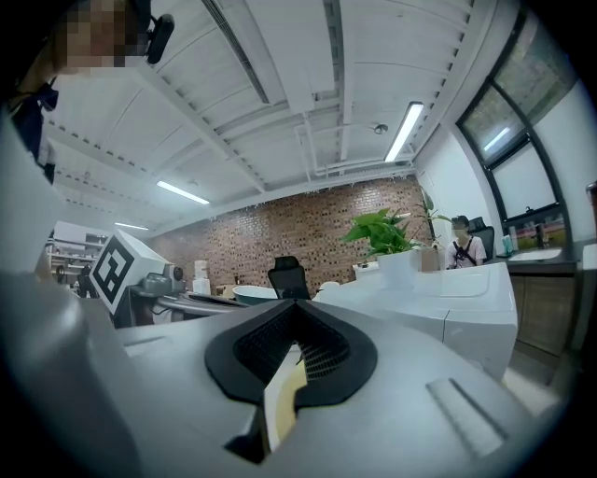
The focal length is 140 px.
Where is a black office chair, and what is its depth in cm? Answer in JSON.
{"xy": [290, 274], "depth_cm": 174.1}
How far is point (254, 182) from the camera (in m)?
2.807
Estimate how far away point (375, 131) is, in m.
1.547
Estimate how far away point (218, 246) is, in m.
3.289
